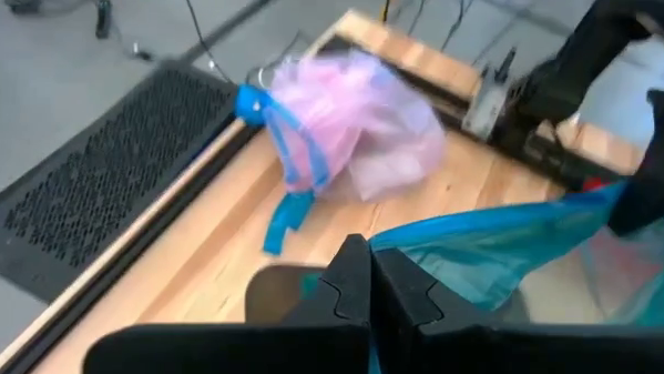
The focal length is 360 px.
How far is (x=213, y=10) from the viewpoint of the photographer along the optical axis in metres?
1.960

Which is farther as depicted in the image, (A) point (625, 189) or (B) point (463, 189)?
(B) point (463, 189)

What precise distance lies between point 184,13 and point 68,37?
555 millimetres

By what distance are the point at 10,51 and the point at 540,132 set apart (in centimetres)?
216.2

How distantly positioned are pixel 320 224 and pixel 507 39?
6.930 ft

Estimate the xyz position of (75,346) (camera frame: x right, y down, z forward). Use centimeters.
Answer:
(-29.3, 18.3, 40.9)

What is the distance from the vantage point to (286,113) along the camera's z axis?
0.412 meters

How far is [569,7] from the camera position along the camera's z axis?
2.365 m

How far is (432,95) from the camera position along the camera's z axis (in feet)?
2.164

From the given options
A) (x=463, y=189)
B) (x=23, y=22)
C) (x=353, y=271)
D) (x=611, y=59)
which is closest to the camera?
(x=353, y=271)

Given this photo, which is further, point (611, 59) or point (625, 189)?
point (611, 59)

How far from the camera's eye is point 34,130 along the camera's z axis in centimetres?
145.1

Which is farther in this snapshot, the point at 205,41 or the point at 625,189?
the point at 205,41

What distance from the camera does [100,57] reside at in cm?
169.2

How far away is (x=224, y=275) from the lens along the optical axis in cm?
46.9

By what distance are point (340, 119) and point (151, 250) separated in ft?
0.991

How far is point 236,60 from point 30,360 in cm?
161.4

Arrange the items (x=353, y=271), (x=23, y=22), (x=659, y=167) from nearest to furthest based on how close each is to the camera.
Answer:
(x=353, y=271)
(x=659, y=167)
(x=23, y=22)

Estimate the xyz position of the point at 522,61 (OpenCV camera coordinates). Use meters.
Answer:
(1.082, -0.710, 2.015)

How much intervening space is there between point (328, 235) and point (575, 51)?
404 millimetres

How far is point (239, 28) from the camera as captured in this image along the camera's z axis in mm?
1907

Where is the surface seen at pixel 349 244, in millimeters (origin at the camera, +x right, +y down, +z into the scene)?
(5, 16, 97)

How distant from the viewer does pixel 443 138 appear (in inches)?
20.19
